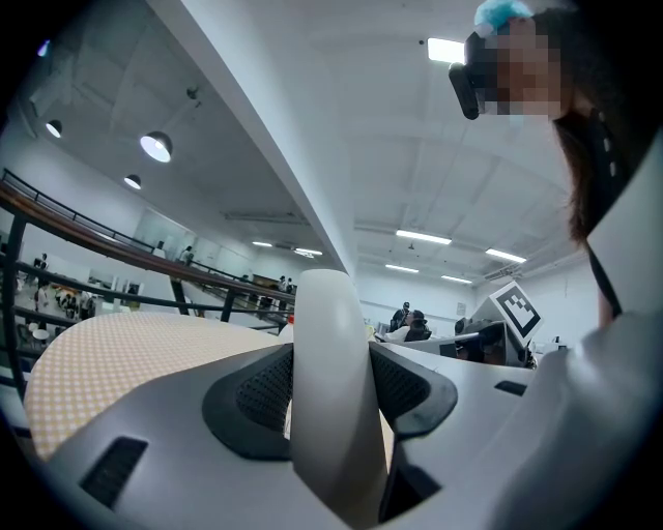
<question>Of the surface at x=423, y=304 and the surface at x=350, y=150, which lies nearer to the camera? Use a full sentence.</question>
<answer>Weighing the surface at x=423, y=304 against the surface at x=350, y=150 for camera distance, the nearer is the surface at x=350, y=150.</answer>
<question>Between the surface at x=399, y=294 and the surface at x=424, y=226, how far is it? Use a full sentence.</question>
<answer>Measured in 3D, the distance from the surface at x=424, y=226 to the surface at x=399, y=294 is 2.97 meters.</answer>
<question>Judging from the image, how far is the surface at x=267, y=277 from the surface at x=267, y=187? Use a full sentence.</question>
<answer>The surface at x=267, y=187 lies at a distance from the surface at x=267, y=277 of about 4.02 meters.</answer>
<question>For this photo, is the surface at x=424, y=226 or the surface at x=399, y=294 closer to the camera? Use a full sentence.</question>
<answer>From the camera's viewpoint, the closer of the surface at x=424, y=226 and the surface at x=399, y=294 is the surface at x=424, y=226.</answer>
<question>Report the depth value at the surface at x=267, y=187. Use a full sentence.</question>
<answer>The depth of the surface at x=267, y=187 is 3.73 meters.</answer>
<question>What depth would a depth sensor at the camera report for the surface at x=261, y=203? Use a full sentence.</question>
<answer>The surface at x=261, y=203 has a depth from the camera of 4.51 meters.</answer>
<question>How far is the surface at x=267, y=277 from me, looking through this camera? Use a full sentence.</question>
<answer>In this image, the depth of the surface at x=267, y=277 is roughly 6.59 meters.</answer>
